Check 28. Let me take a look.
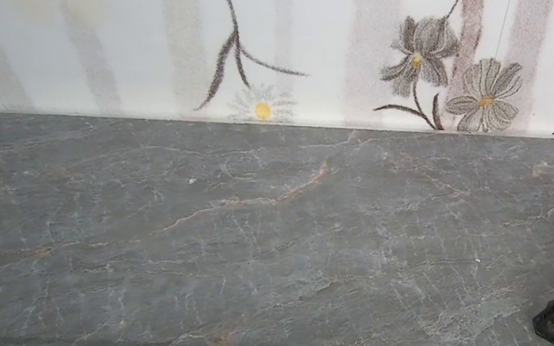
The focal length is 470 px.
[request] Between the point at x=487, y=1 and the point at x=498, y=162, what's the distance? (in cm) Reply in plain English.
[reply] I'd say 17.4 centimeters.
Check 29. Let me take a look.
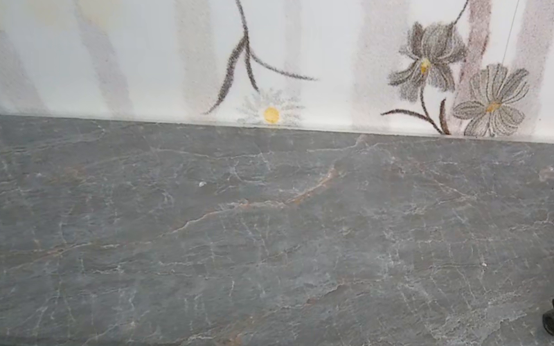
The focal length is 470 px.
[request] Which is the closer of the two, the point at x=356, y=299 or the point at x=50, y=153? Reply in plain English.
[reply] The closer one is the point at x=356, y=299.
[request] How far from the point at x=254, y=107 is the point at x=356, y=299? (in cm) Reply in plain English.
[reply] 29.3 centimeters
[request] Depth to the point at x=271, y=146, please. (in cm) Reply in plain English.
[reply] The camera is 57.2 centimeters from the point at x=271, y=146.
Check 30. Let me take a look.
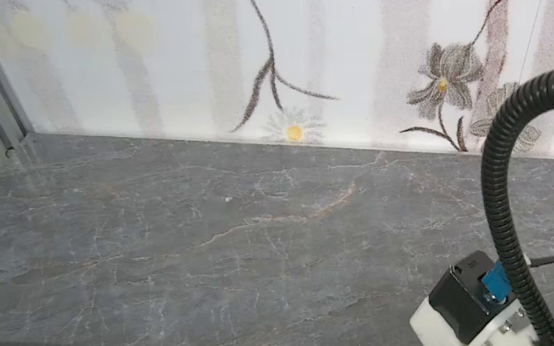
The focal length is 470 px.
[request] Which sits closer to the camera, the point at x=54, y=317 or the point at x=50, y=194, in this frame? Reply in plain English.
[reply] The point at x=54, y=317, I think.
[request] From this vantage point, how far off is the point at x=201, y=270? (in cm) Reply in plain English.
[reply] The point at x=201, y=270 sits about 47.4 centimeters away.
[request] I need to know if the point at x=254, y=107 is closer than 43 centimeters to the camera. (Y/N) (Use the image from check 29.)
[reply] N
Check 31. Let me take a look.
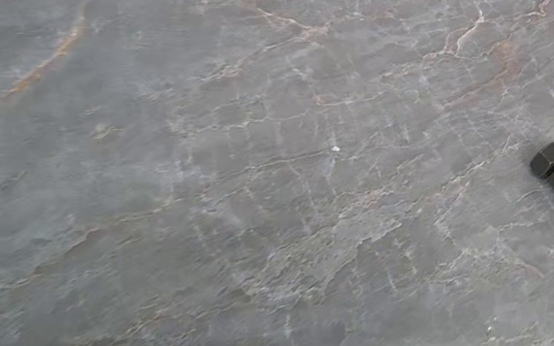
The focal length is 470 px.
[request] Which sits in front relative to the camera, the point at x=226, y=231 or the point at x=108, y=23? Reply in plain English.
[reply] The nearer one is the point at x=226, y=231.
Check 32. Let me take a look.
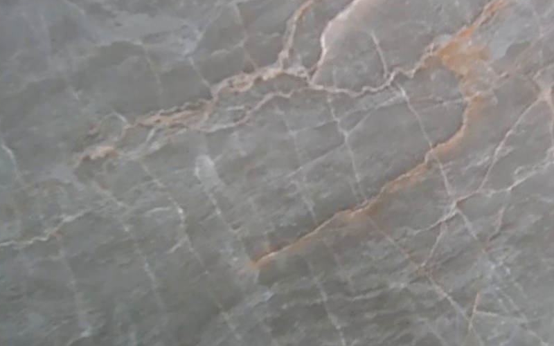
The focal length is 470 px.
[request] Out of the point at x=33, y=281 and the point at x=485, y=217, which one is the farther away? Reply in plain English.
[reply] The point at x=33, y=281 lies farther out.
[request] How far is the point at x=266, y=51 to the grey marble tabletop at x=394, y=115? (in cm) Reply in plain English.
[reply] 3.5 centimeters or so.
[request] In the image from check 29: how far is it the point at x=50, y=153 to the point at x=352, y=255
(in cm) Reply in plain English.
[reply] The distance is about 32.9 centimeters.
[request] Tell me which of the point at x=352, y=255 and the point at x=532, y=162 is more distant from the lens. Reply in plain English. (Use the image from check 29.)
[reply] The point at x=532, y=162 is the farther one.
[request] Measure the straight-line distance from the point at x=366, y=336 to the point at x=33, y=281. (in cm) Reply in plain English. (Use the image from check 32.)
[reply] My estimate is 7.5 centimeters.
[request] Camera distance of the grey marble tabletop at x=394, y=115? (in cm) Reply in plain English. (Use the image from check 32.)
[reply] Around 11.1 centimeters.
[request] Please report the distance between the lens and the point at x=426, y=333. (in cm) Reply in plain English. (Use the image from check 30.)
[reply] About 21.5 centimeters.
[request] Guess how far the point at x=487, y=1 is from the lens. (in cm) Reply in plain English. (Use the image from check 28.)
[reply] The depth is 51.3 centimeters.
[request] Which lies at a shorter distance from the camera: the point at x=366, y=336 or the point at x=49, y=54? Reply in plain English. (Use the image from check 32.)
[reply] The nearer one is the point at x=366, y=336.
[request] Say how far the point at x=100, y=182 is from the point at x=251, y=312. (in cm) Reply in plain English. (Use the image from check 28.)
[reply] About 21.3 centimeters apart.
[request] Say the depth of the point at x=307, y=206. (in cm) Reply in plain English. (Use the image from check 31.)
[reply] The camera is 29.2 centimeters from the point at x=307, y=206.
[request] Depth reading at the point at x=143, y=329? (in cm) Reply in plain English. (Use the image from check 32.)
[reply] Around 11.4 centimeters.
